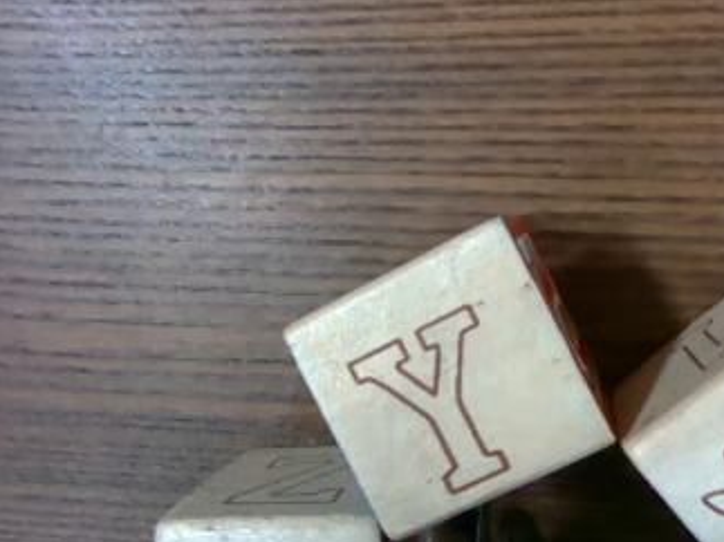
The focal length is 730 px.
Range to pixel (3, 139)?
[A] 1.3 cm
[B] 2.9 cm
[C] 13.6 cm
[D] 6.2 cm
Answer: C
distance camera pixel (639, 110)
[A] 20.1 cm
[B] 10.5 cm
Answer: B
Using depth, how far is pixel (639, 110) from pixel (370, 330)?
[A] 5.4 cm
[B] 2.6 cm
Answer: A
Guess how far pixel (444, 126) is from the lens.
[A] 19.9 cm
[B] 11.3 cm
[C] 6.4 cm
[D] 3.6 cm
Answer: B
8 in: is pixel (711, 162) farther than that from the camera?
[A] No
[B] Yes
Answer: A
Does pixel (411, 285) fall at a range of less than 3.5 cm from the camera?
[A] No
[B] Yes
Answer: A
